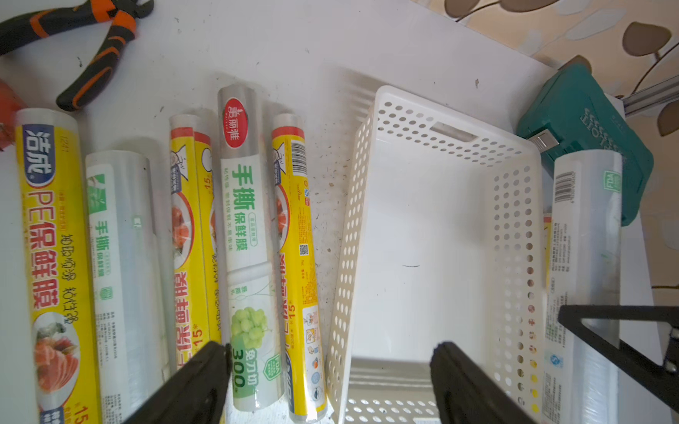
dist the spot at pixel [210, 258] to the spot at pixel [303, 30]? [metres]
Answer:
0.32 metres
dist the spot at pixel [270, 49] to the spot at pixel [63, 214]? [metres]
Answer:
0.28 metres
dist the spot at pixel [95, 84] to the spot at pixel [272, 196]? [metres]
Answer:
0.21 metres
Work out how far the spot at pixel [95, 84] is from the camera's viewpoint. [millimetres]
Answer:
254 millimetres
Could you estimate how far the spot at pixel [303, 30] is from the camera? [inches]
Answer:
14 inches
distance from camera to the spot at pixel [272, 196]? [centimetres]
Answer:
32 centimetres
